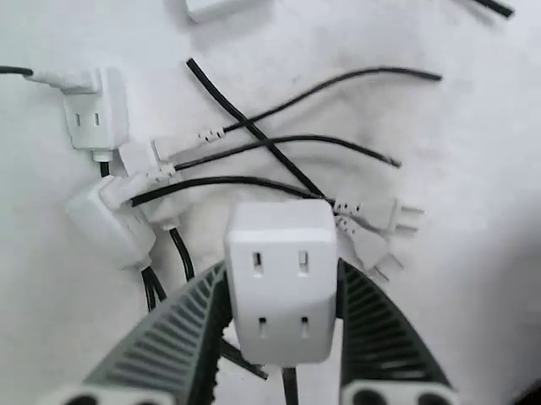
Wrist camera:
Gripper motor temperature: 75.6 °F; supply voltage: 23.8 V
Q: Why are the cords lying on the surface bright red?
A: The cords are black, not red.
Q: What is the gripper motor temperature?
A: The gripper motor temperature is 75.6 °F.
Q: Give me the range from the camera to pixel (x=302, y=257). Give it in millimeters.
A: 107 mm.
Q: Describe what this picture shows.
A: A black gripper holds a white outlet block above a pale surface scattered with short black cords, white plugs and other white outlet pieces.
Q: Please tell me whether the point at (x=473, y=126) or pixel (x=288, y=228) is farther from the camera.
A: The point at (x=473, y=126).
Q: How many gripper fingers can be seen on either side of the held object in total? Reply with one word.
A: Two
